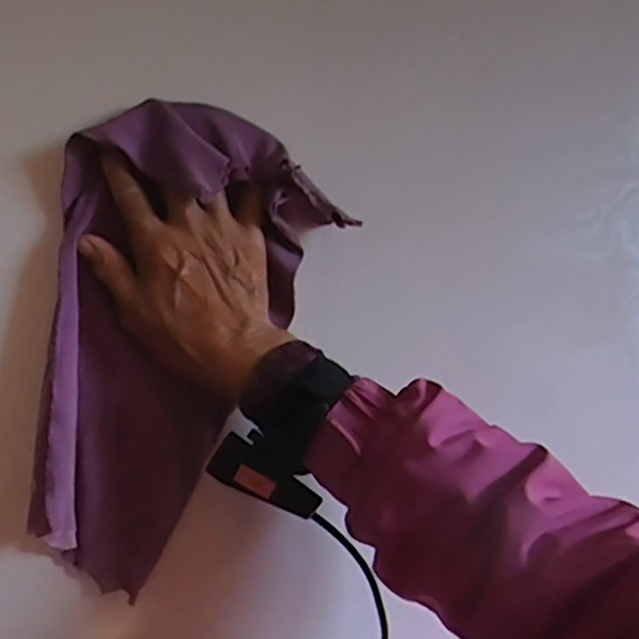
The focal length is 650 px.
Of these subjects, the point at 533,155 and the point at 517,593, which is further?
the point at 533,155

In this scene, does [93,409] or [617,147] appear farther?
[617,147]

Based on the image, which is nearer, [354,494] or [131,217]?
[354,494]

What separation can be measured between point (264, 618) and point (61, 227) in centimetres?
29.6

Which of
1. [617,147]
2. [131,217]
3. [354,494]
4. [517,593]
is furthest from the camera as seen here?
[617,147]

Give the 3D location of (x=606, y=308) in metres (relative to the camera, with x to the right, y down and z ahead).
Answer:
(0.242, -0.009, 0.552)

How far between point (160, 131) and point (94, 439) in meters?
0.20

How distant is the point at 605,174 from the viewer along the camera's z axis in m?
0.53

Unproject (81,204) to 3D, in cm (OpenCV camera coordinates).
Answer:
(-15.5, -7.5, 42.7)

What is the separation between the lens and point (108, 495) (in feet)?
1.39

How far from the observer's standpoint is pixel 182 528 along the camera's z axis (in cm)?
43.6

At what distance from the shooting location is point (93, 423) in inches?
16.63

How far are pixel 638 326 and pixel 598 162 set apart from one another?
0.451ft

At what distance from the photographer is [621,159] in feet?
1.74

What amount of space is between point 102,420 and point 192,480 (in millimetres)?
71

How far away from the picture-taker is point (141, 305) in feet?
1.33

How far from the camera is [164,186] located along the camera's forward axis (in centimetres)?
42.4

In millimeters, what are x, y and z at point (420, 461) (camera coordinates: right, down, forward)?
(52, 73, 338)

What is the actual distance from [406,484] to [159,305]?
0.604 ft

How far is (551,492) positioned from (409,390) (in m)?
0.09

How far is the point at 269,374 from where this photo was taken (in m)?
0.38

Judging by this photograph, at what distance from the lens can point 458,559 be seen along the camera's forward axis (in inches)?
12.78

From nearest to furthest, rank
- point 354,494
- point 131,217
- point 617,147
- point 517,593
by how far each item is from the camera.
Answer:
point 517,593, point 354,494, point 131,217, point 617,147
